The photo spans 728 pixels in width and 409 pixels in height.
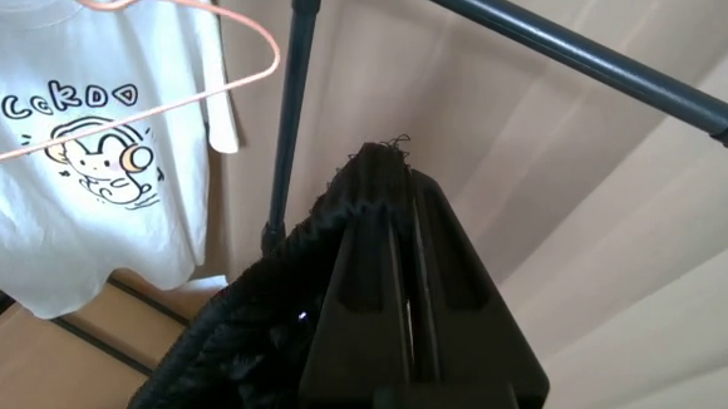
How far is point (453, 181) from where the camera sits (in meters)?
0.681

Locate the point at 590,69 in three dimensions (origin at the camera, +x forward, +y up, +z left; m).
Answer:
(0.258, 0.086, -0.145)

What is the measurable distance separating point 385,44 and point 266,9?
0.607ft

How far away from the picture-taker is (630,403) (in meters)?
0.943

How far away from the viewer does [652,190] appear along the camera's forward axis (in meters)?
0.546

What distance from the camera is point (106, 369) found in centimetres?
113.8

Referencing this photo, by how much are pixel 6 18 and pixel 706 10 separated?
765 millimetres

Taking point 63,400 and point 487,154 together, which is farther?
point 63,400

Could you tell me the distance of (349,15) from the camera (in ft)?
1.741

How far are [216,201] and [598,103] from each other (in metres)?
0.779

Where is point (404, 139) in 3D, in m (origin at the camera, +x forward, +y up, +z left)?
(0.653, 0.104, -0.065)

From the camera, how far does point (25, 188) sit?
633 mm

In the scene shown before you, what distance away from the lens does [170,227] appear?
0.843m

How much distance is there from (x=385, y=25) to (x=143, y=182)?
504 millimetres

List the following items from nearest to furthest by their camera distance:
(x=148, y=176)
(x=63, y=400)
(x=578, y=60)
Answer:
(x=578, y=60) < (x=148, y=176) < (x=63, y=400)

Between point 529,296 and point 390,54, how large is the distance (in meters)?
0.544

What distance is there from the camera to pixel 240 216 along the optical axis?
968mm

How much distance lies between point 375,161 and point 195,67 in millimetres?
631

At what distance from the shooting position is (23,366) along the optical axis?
1085mm

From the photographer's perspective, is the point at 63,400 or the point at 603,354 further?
the point at 63,400

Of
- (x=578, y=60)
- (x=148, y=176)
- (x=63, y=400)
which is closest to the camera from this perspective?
(x=578, y=60)

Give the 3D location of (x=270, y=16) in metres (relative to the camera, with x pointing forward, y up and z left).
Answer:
(0.588, 0.272, 0.136)

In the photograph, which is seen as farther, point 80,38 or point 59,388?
point 59,388
